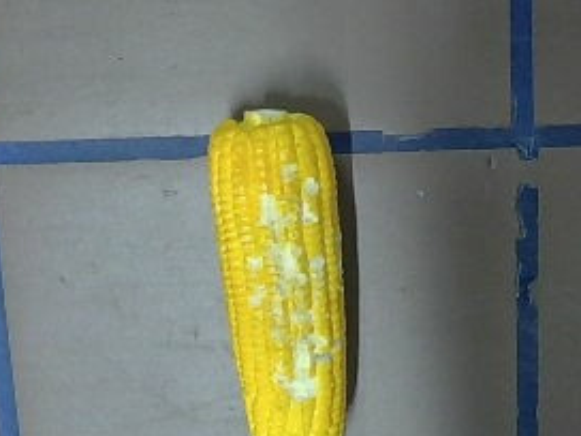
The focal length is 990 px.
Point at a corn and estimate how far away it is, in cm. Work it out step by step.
Position in the image: (272, 169)
Opposite edges: (228, 319), (343, 309)
Span in the image = √((343 - 228)² + (319 - 309)²) = 115 px
Actual span ≈ 4.7 cm
Depth = focal length · actual span / span in the image = 990 · 4.7 / 115 = 40.5 cm
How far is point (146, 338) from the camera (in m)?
0.448
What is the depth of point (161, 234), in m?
0.438
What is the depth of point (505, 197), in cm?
44.2
